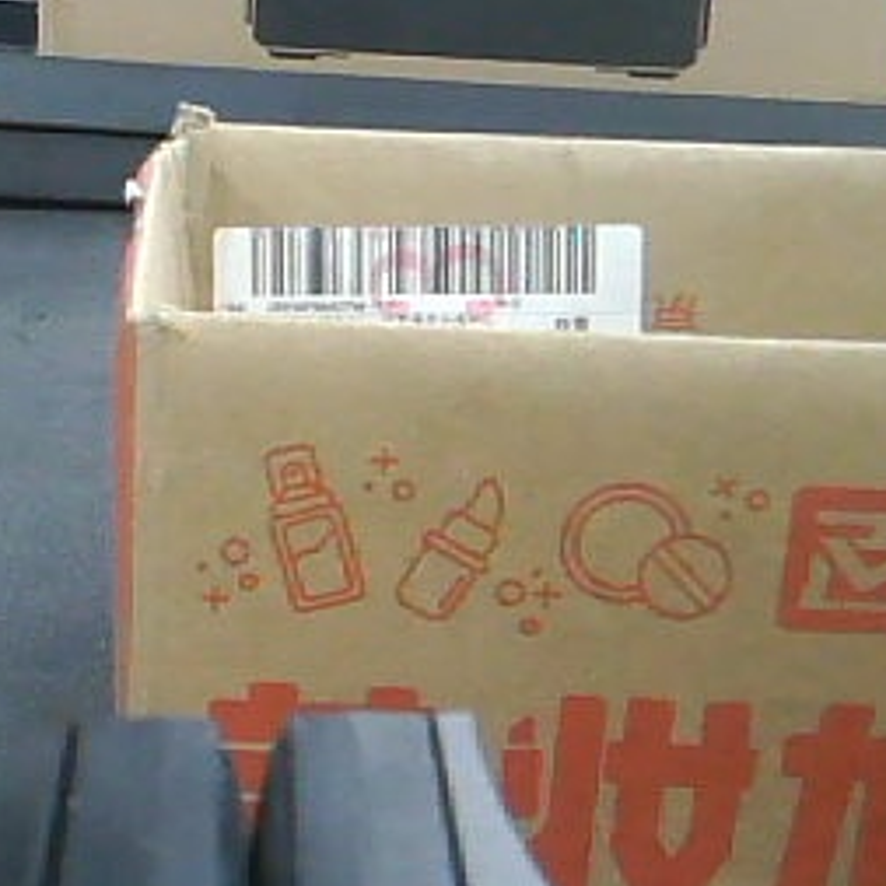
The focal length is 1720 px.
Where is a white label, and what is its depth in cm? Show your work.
Location: (411, 274)
Opposite edges: (215, 278), (642, 278)
Apparent size = 642 − 215 = 427 px
Actual size ≈ 10.4 cm
Distance = focal length × actual size / apparent size = 1720 × 10.4 / 427 = 41.9 cm
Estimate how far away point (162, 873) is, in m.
0.085
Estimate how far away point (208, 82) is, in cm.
91.5
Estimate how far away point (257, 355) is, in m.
0.268
